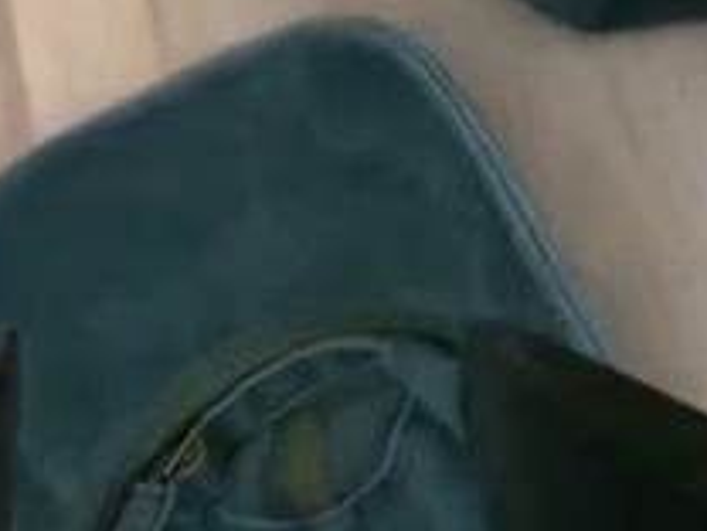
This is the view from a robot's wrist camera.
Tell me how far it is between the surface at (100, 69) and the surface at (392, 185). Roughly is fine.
95 mm
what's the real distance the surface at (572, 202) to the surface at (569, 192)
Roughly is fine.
3 mm
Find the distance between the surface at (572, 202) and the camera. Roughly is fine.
309 mm
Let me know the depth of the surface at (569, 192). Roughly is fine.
309 mm
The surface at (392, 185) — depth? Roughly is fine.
306 mm
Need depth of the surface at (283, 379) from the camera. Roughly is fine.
318 mm
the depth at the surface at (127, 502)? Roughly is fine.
316 mm
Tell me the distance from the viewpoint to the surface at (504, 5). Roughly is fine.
303 mm
